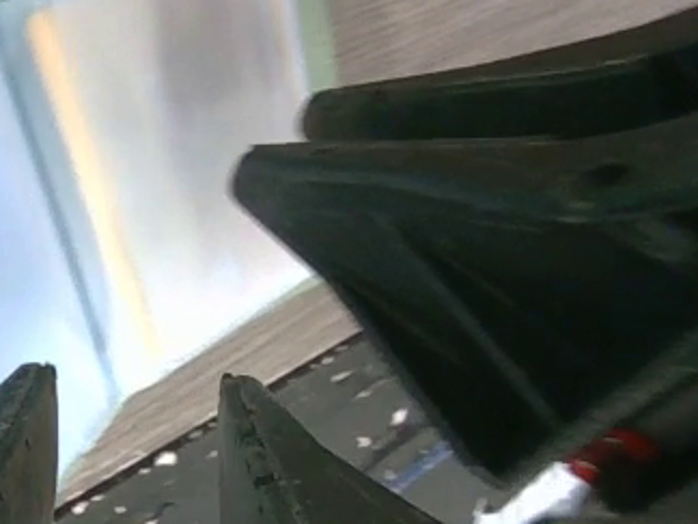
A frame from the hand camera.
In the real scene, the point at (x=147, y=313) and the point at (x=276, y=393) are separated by 2.5 in, point to point.
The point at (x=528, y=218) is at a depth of 5.8 in.
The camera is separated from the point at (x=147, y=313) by 8.4 in.
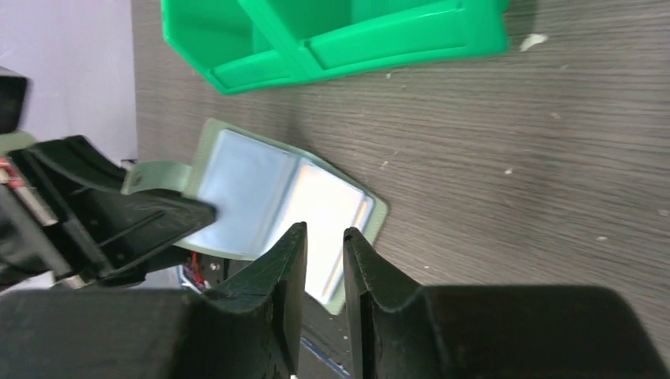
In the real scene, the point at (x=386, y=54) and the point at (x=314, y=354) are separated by 10.1 in, point to point.
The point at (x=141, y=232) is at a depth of 9.6 in.
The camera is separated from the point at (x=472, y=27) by 5.5 in.
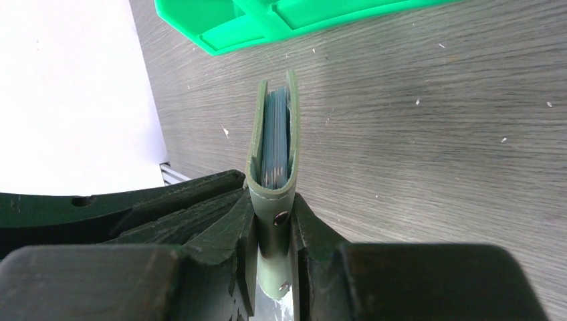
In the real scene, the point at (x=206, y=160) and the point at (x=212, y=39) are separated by 9.7 in, point to point.
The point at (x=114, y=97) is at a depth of 25.5 in.
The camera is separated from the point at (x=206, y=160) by 19.0 in.
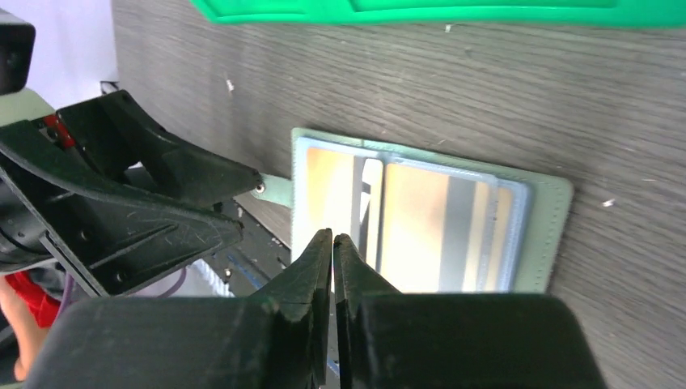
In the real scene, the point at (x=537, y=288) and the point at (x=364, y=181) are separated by 3.8 in, point to point.
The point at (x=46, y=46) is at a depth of 19.6 in.
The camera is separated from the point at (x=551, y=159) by 5.3 in.
